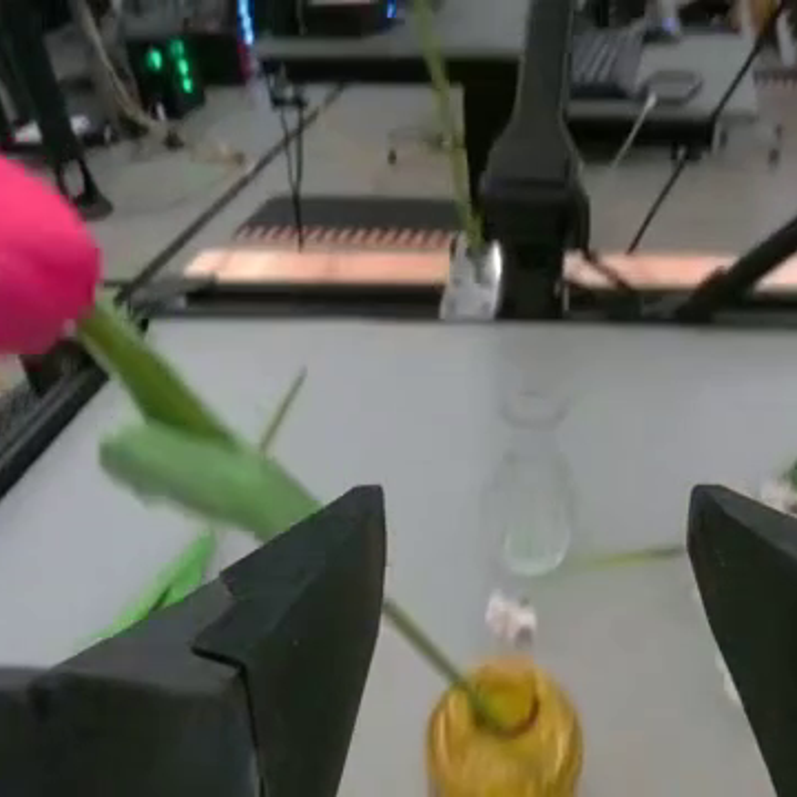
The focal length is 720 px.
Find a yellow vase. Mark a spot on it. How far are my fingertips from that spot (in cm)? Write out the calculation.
Where the fingertips would meet: pixel (539, 530), depth: about 11.0 cm
Yellow vase: pixel (519, 762), depth: about 24.9 cm
Ahead = object depth - fingertip depth = 24.9 - 11.0 = 13.9 cm
Right of the fingertips: about 0.6 cm
Down from the fingertips: about 10.6 cm
Straight-line distance = sqrt(ahead^2 + right^2 + down^2) = sqrt(13.9^2 + 0.6^2 + 10.6^2) = 17.5 cm
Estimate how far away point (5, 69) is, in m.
3.45
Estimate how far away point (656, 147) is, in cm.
112.0
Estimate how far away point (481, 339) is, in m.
0.64
